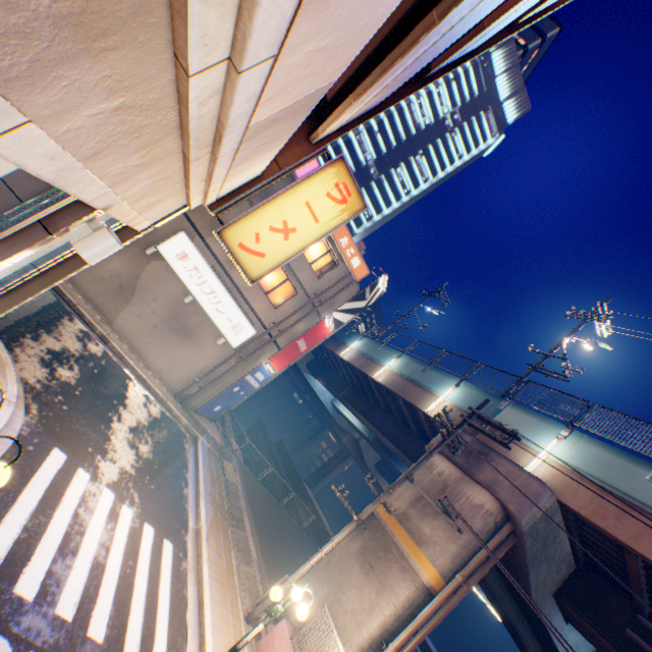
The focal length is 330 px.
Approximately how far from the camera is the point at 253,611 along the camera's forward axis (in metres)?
9.28

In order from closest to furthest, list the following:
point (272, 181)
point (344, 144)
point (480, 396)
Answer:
point (272, 181) → point (480, 396) → point (344, 144)

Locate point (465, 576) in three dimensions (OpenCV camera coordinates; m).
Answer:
(4.02, 7.23, 9.42)

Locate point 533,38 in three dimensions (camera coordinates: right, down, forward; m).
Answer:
(39.63, -55.01, 62.31)

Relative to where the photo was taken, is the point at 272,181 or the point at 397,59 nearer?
the point at 397,59

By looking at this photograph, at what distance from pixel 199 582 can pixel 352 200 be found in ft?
35.2

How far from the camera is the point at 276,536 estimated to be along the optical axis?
15.8 meters

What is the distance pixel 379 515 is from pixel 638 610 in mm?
7696

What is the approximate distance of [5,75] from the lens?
1.26 metres

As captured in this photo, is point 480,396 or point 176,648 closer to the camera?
point 176,648

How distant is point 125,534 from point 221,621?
339 centimetres

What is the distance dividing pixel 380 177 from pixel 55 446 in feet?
166

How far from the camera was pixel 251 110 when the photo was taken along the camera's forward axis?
2.58 m

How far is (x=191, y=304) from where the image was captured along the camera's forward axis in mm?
16328

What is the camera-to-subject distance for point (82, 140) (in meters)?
2.01

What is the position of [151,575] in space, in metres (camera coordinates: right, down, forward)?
(-4.02, 5.72, 7.49)

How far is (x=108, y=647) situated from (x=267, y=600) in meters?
4.95

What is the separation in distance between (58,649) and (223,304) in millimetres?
13294

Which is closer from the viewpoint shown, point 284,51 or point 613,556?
point 284,51

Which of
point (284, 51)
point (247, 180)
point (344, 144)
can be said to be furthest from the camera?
point (344, 144)

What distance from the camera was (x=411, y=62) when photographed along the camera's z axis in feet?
15.4

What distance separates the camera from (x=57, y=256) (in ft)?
19.0

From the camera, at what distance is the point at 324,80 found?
2980 mm
